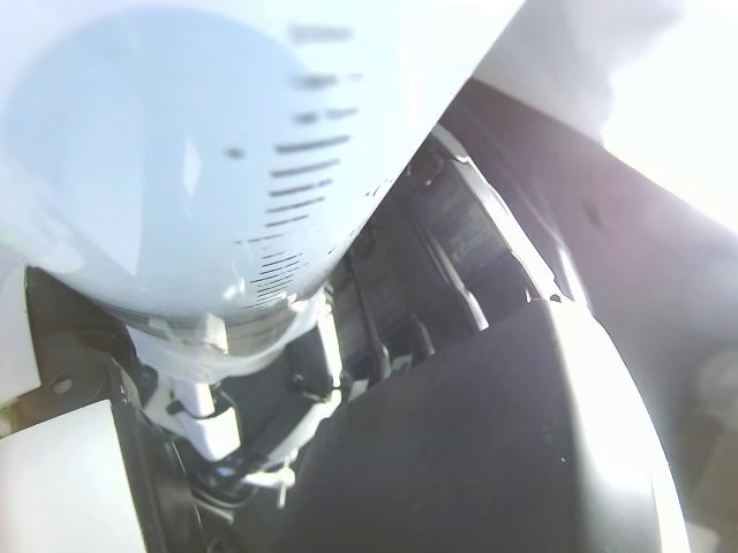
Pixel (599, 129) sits 42.7cm from the camera.
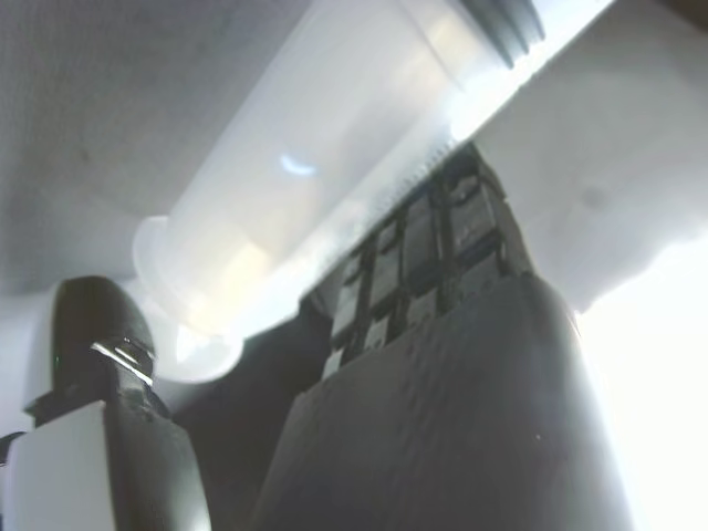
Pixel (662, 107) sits 43.3cm from the camera.
